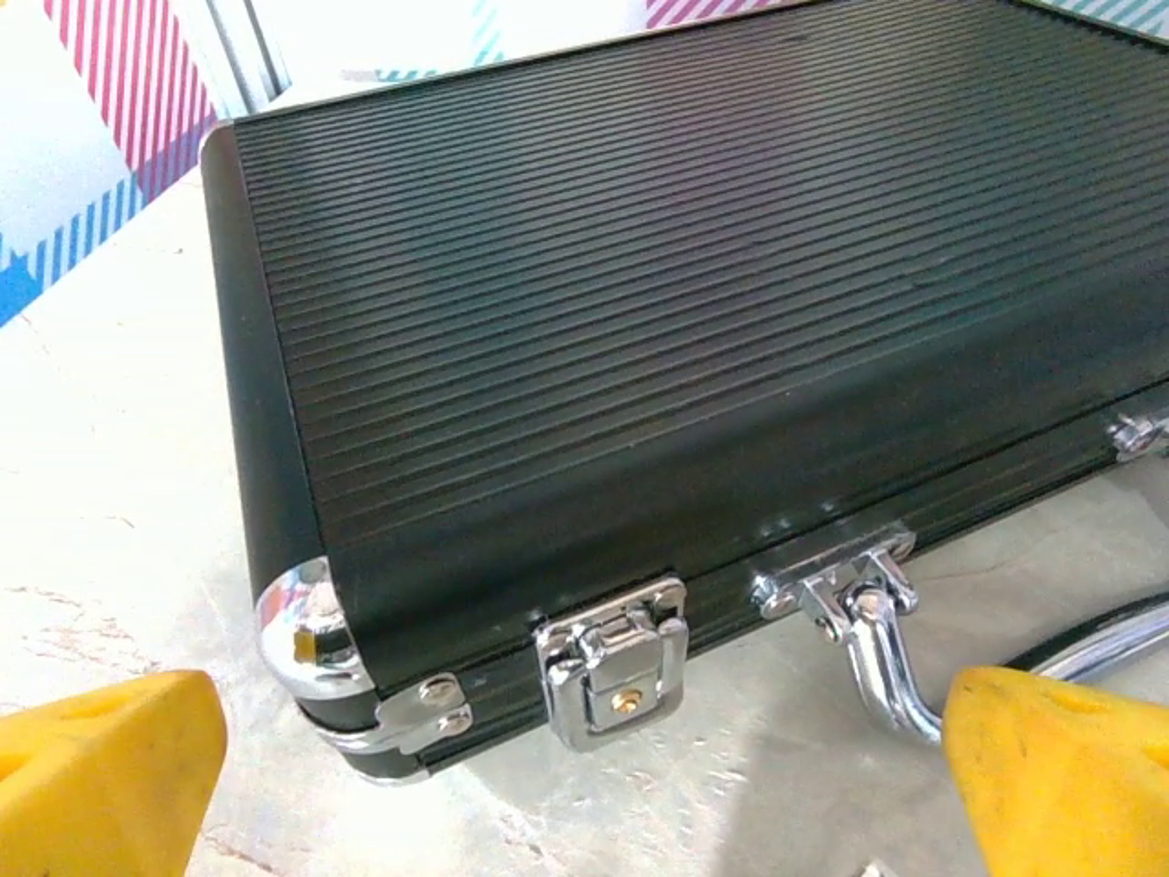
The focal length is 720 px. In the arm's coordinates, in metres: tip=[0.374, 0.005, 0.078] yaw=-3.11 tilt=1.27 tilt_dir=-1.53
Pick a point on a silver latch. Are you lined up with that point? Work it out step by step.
Silver latch: pixel (618, 676)
Where the gripper would land if lowered vertically: (590, 859)
Offset right in the image ≈ 0.007 m
Offset up in the image ≈ 0.018 m
Image right, in the arm's axes = (cos(yaw), sin(yaw)) = (cos(-3.11), sin(-3.11)) = (-1.000, -0.032)
Image up, in the arm's axes = (-sin(yaw), cos(yaw)) = (0.032, -1.000)
Move = offset right × image right + offset up × image up = 0.007 × (-1.000, -0.032) + 0.018 × (0.032, -1.000) = (-0.006, -0.018) m
Target = tip + move = (0.374, 0.005) + (-0.006, -0.018) = (0.368, -0.013) m
Length of the move = √((-0.006)² + (-0.018)²) = 0.019 m
Lined up (within 0.02 m)? 0.019 < 0.02, so yes
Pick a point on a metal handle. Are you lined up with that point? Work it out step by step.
Metal handle: pixel (877, 640)
Where the gripper would land if lowered vertically: (590, 859)
Offset right in the image ≈ 0.056 m
Offset up in the image ≈ 0.027 m
Image right, in the arm's axes = (cos(yaw), sin(yaw)) = (cos(-3.11), sin(-3.11)) = (-1.000, -0.032)
Image up, in the arm's axes = (-sin(yaw), cos(yaw)) = (0.032, -1.000)
Move = offset right × image right + offset up × image up = 0.056 × (-1.000, -0.032) + 0.027 × (0.032, -1.000) = (-0.055, -0.029) m
Target = tip + move = (0.374, 0.005) + (-0.055, -0.029) = (0.319, -0.024) m
Length of the move = √((-0.055)² + (-0.029)²) = 0.062 m
Lined up (within 0.02 m)? 0.062 ≥ 0.02, so no
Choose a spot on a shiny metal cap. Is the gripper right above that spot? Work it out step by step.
Shiny metal cap: pixel (307, 622)
Where the gripper would land if lowered vertically: (590, 859)
Offset right in the image ≈ -0.039 m
Offset up in the image ≈ 0.013 m
Image right, in the arm's axes = (cos(yaw), sin(yaw)) = (cos(-3.11), sin(-3.11)) = (-1.000, -0.032)
Image up, in the arm's axes = (-sin(yaw), cos(yaw)) = (0.032, -1.000)
Move = offset right × image right + offset up × image up = -0.039 × (-1.000, -0.032) + 0.013 × (0.032, -1.000) = (0.039, -0.012) m
Target = tip + move = (0.374, 0.005) + (0.039, -0.012) = (0.413, -0.007) m
Length of the move = √(0.039² + (-0.012)²) = 0.041 m
Lined up (within 0.02 m)? 0.041 ≥ 0.02, so no
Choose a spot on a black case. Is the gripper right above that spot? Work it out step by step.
Black case: pixel (695, 311)
Where the gripper would land if lowered vertically: (590, 859)
Offset right in the image ≈ 0.025 m
Offset up in the image ≈ 0.079 m
Image right, in the arm's axes = (cos(yaw), sin(yaw)) = (cos(-3.11), sin(-3.11)) = (-1.000, -0.032)
Image up, in the arm's axes = (-sin(yaw), cos(yaw)) = (0.032, -1.000)
Move = offset right × image right + offset up × image up = 0.025 × (-1.000, -0.032) + 0.079 × (0.032, -1.000) = (-0.022, -0.080) m
Target = tip + move = (0.374, 0.005) + (-0.022, -0.080) = (0.352, -0.075) m
Length of the move = √((-0.022)² + (-0.080)²) = 0.083 m
Lined up (within 0.02 m)? 0.083 ≥ 0.02, so no
